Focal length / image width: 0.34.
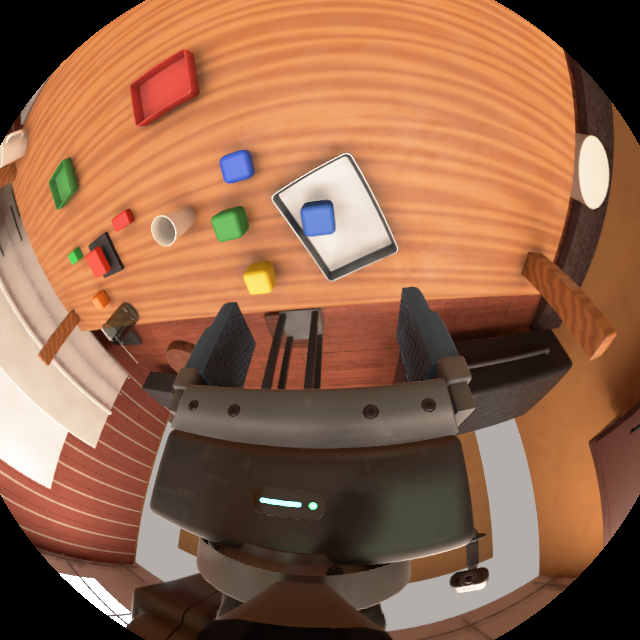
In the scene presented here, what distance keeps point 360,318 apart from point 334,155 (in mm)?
1323

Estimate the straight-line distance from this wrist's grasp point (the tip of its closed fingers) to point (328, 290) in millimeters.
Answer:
260

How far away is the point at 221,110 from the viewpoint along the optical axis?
18.0 cm

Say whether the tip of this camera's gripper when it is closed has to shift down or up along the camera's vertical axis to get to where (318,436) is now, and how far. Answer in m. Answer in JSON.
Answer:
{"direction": "down", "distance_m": 0.033}

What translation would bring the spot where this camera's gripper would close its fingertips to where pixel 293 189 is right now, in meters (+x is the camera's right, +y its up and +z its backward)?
(-0.037, 0.180, -0.135)

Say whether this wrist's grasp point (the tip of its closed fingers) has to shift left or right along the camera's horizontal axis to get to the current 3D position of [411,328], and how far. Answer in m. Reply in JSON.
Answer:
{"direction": "right", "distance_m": 0.045}

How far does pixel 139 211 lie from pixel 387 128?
0.43m

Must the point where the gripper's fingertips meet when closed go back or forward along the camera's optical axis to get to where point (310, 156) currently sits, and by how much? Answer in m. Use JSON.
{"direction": "forward", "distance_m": 0.105}

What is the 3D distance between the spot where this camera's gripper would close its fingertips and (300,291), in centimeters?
26.5

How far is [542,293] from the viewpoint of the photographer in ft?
0.85

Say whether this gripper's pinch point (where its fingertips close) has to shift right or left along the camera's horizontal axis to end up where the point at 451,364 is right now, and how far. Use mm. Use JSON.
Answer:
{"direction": "right", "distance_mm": 49}

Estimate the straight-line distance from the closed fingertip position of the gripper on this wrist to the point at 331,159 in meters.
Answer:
0.21

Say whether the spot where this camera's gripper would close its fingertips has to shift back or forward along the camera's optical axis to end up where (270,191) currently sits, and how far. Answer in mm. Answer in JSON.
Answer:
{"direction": "forward", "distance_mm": 140}

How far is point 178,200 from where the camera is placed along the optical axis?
0.27 metres

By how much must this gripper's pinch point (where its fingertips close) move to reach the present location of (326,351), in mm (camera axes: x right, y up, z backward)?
(53, -257, -1639)

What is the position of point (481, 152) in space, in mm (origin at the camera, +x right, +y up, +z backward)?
(239, 248, -193)

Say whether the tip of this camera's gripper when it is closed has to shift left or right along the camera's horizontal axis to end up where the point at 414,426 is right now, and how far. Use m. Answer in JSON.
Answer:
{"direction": "right", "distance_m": 0.026}

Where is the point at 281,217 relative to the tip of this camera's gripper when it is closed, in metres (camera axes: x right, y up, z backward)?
(-0.057, 0.151, -0.167)

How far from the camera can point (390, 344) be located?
1685 mm

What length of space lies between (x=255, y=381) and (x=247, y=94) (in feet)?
7.49
